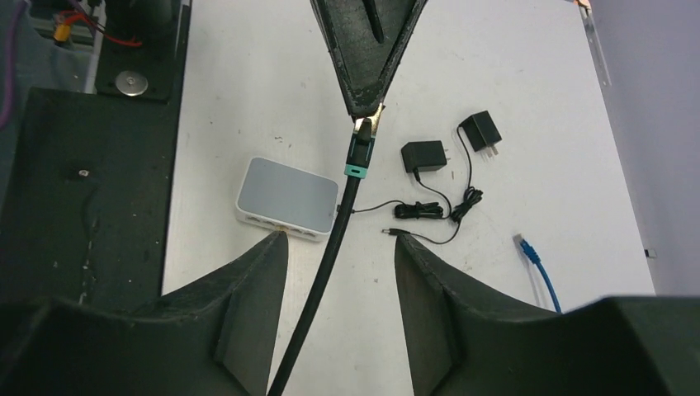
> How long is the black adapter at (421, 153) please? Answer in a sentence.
Measured end to end, the black adapter at (421, 153) is approximately 0.055 m.
